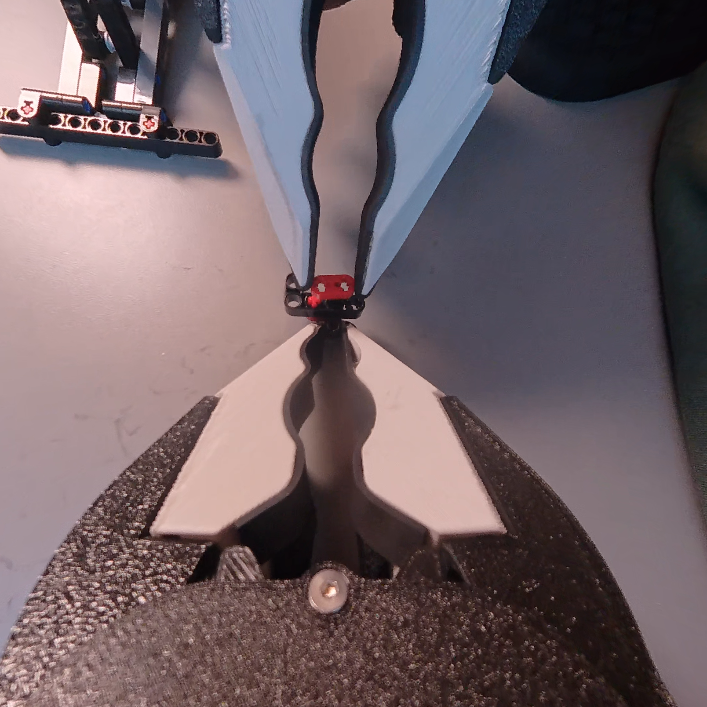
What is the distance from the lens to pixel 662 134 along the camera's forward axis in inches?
8.30

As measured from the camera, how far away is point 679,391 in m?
0.170

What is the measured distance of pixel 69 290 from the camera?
0.144m

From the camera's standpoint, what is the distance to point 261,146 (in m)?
0.095

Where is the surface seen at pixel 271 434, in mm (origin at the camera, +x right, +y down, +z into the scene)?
(-20, 20, 83)

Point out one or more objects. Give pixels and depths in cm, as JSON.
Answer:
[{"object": "small red connector", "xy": [332, 287], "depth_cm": 12.4}, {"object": "small black pin", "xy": [330, 324], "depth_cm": 14.0}]

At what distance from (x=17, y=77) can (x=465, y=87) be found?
0.210 meters

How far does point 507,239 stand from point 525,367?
0.213ft

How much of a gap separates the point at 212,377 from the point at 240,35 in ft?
0.352

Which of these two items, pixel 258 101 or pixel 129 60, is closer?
pixel 258 101

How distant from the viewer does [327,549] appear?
0.434 ft

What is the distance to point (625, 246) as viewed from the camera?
0.190m

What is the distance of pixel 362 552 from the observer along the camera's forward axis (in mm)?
134

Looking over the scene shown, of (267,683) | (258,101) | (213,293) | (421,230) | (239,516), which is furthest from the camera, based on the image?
(421,230)

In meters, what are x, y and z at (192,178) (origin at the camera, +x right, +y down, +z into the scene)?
(-0.075, -0.081, 0.165)

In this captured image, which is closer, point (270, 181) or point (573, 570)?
point (573, 570)

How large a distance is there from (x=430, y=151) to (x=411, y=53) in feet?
0.069

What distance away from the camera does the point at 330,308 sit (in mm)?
128
